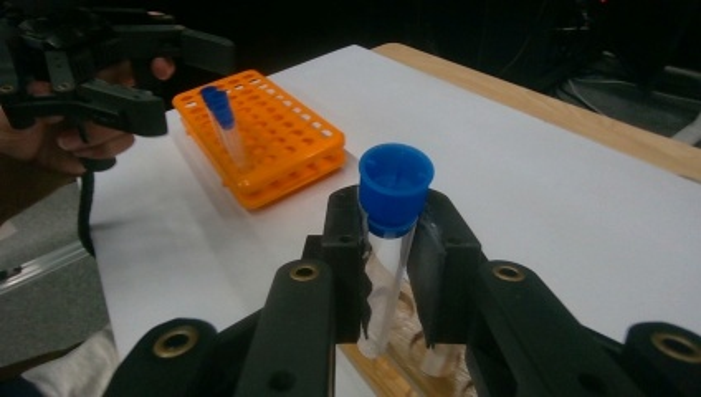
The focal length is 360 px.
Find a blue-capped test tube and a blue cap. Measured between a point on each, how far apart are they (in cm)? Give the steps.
Blue-capped test tube: at (215, 96), depth ≈ 30.5 cm
Blue cap: at (395, 166), depth ≈ 7.1 cm
Difference across the image ≈ 14.7 cm
Depth difference = 30.5 - 7.1 = 23.4 cm
Total distance = sqrt(difference across the image^2 + depth difference^2) = sqrt(14.7^2 + 23.4^2) = 27.6 cm
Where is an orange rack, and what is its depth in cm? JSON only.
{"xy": [293, 143], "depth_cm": 37.2}
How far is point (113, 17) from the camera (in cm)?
25.4
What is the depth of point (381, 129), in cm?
46.3
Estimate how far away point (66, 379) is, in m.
0.305
